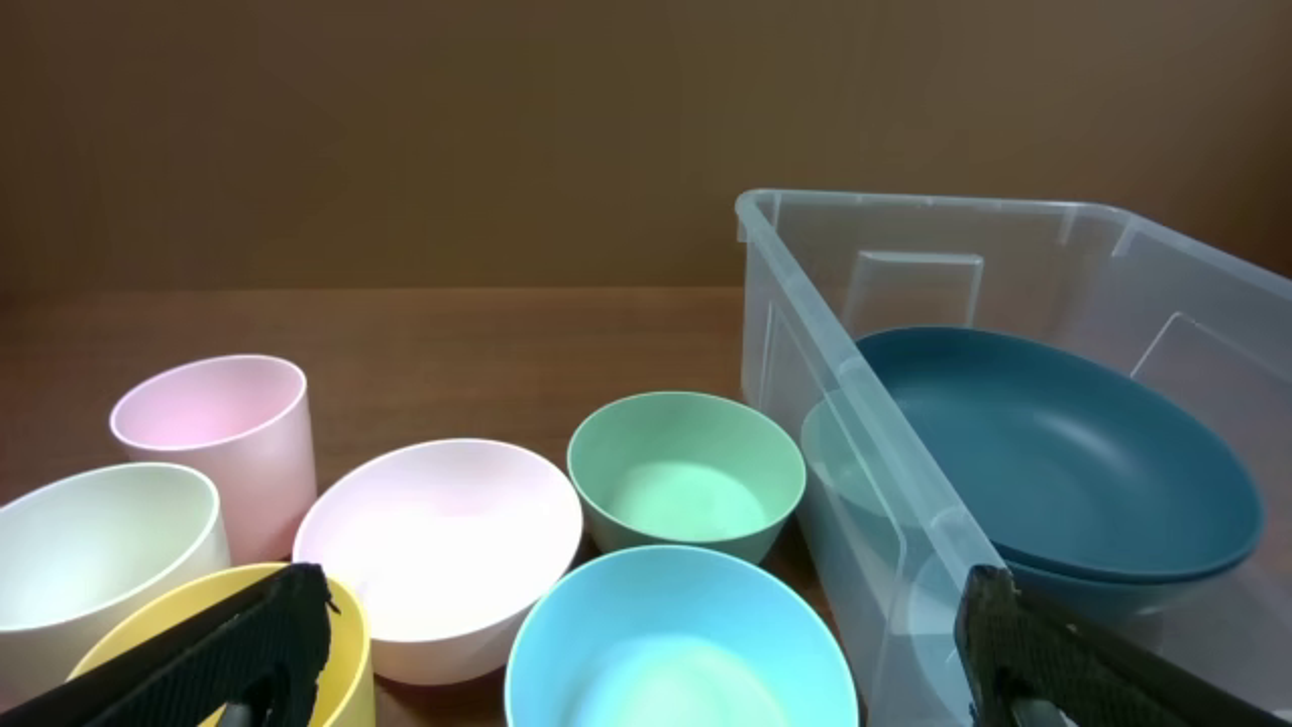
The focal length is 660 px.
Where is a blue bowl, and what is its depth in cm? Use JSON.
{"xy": [671, 639], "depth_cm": 27.8}
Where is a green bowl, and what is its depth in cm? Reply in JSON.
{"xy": [689, 475], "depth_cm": 38.2}
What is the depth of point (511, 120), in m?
0.538
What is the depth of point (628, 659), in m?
0.272
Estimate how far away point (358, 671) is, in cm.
17.8
